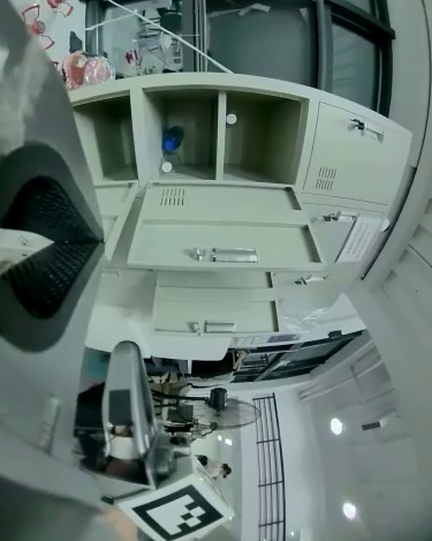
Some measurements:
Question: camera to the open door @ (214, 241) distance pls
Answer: That's 367 mm.

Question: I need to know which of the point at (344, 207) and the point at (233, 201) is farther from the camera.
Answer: The point at (344, 207) is the farther one.

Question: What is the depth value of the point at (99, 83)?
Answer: Its depth is about 208 mm.

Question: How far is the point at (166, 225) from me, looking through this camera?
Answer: Roughly 369 mm from the viewpoint.

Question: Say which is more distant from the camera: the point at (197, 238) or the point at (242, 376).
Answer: The point at (242, 376), it's more distant.

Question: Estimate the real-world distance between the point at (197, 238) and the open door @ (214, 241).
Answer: Roughly 38 mm.

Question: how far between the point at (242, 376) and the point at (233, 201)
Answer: About 4985 mm.

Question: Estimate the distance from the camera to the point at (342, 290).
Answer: It's 836 mm away.

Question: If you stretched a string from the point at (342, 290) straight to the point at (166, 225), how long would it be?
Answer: Around 930 mm.

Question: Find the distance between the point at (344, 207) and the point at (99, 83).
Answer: Around 810 mm, point to point.

